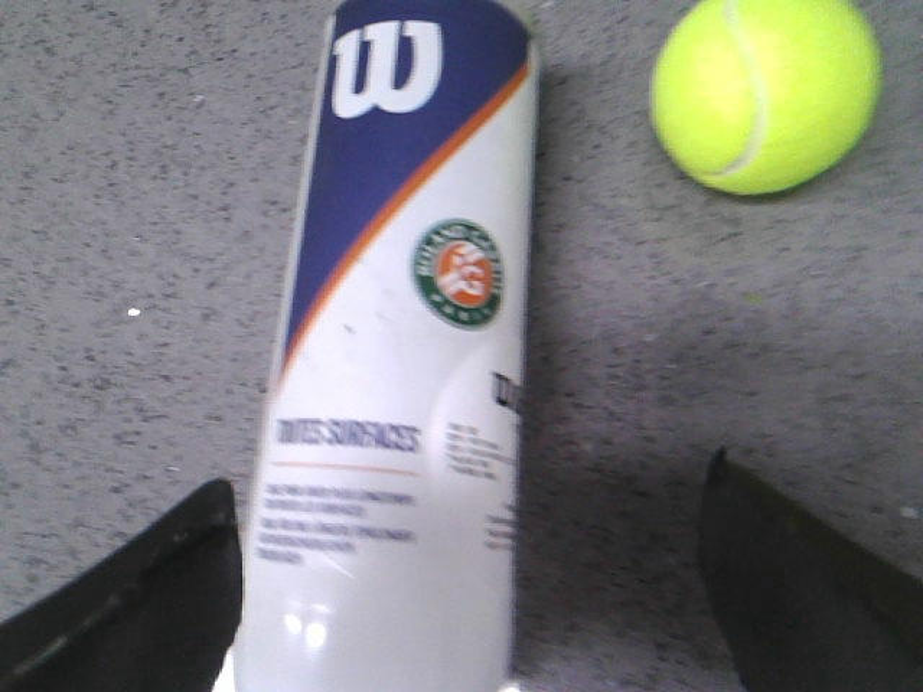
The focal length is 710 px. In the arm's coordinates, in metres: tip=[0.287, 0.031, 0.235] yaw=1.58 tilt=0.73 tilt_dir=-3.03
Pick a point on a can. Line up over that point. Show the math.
Can: at (380, 544)
Where the gripper would land: (500, 552)
Error right in the picture ≈ -0.027 m
Error up in the picture ≈ 0.001 m
Picture right, in the arm's axes = (cos(yaw), sin(yaw)) = (cos(1.58), sin(1.58)) = (-0.009, 1.000)
Picture up, in the arm's axes = (-sin(yaw), cos(yaw)) = (-1.000, -0.009)
Move = error right × picture right + error up × picture up = -0.027 × (-0.009, 1.000) + 0.001 × (-1.000, -0.009) = (-0.001, -0.027) m
Goal = tip + move = (0.287, 0.031) + (-0.001, -0.027) = (0.286, 0.004) m
Distance to move = √((-0.001)² + (-0.027)²) = 0.027 m
Lined up before moving (within 0.02 m)? 0.027 ≥ 0.02, so no
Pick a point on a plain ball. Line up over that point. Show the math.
Plain ball: at (765, 85)
Where the gripper would land: (500, 552)
Error right in the picture ≈ 0.081 m
Error up in the picture ≈ 0.125 m
Picture right, in the arm's axes = (cos(yaw), sin(yaw)) = (cos(1.58), sin(1.58)) = (-0.009, 1.000)
Picture up, in the arm's axes = (-sin(yaw), cos(yaw)) = (-1.000, -0.009)
Move = error right × picture right + error up × picture up = 0.081 × (-0.009, 1.000) + 0.125 × (-1.000, -0.009) = (-0.126, 0.080) m
Goal = tip + move = (0.287, 0.031) + (-0.126, 0.080) = (0.161, 0.111) m
Distance to move = √((-0.126)² + 0.080²) = 0.149 m
Lined up before moving (within 0.02 m)? 0.149 ≥ 0.02, so no
